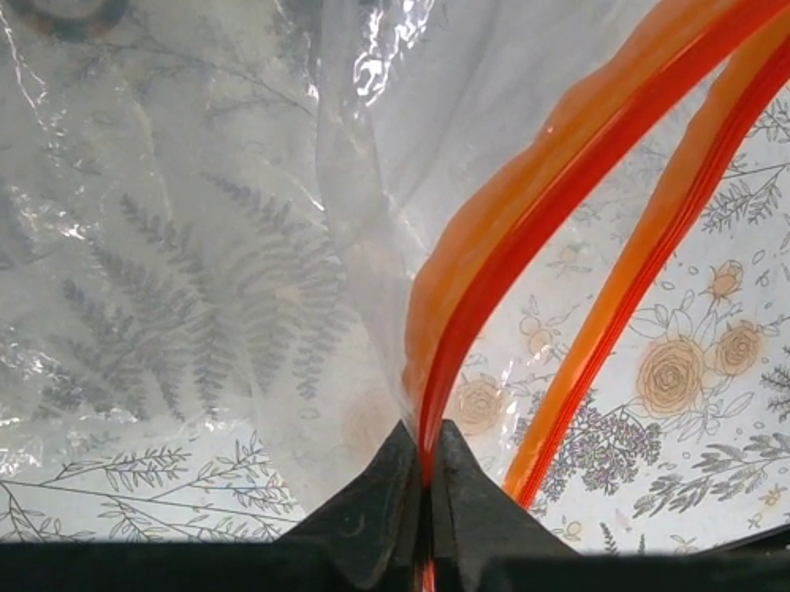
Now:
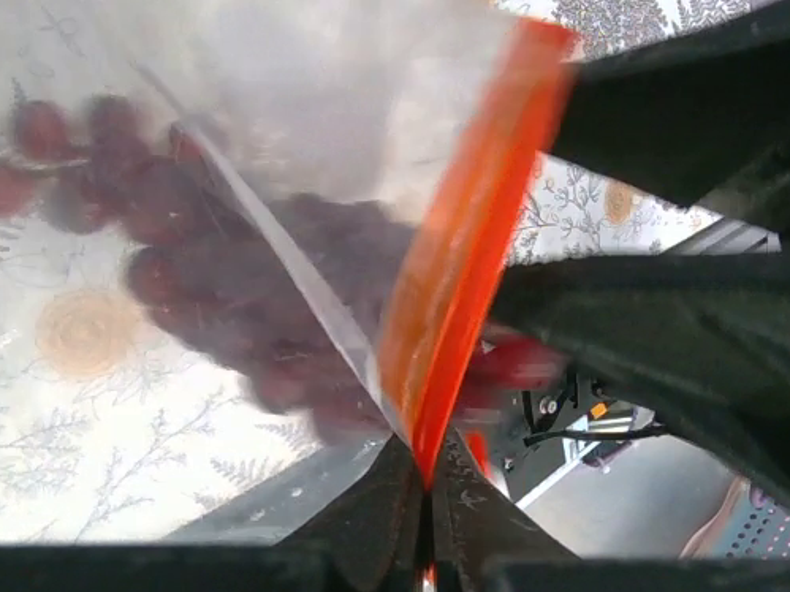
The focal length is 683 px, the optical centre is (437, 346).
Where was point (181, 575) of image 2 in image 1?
on the gripper
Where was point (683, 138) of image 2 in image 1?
out of view
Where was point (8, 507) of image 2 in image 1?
hidden
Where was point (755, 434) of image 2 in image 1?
moved
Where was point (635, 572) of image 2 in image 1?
on the gripper
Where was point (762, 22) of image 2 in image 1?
moved
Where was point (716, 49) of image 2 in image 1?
moved
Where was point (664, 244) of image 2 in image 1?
out of view
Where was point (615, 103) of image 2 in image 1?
moved
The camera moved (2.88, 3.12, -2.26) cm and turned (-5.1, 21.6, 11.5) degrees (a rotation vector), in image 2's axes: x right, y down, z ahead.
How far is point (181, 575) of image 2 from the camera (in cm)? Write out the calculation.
Match in image 1: it moves with the camera, so can't triangulate
Depth ≈ 3.3 cm
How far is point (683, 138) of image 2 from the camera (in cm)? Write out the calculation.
Match in image 1: out of view, so can't triangulate
Depth ≈ 13.8 cm
